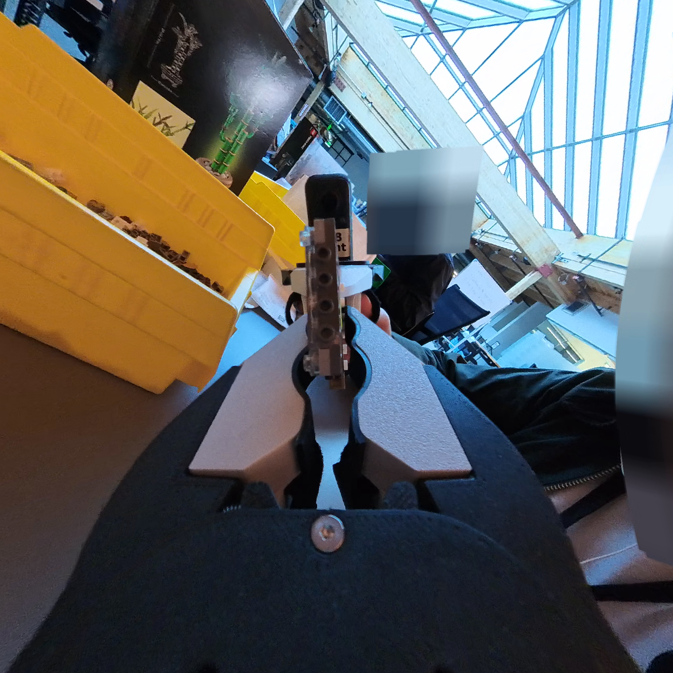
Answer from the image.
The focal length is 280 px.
Input: I'd like to know the distance between pixel 1,557 and pixel 287,48. Report lengths in millimetres. Number only.
Output: 511
Input: Along the camera's depth axis, how much farther is pixel 136,65 than the desk seen at 73,419, in millimetres? Number only.
Output: 122
Input: Which one is more in the foreground, pixel 287,48 or pixel 617,142?
Output: pixel 287,48
Input: How much distance separates the camera from pixel 247,106, in millimetres? Number only.
Output: 372
Input: Give the depth of pixel 1,557 relative to the camera. Report lengths in millimetres. Number only.
Output: 111
Input: Between pixel 247,106 and the desk seen at 73,419, what's the distance, in millimetres? Number only.
Output: 411
Input: Could you check which is nearer to the camera, pixel 448,300 or pixel 32,55?
Output: pixel 32,55
Input: What's the spatial distance between pixel 617,142 and pixel 32,55, in millimetres? Number only.
Output: 6900
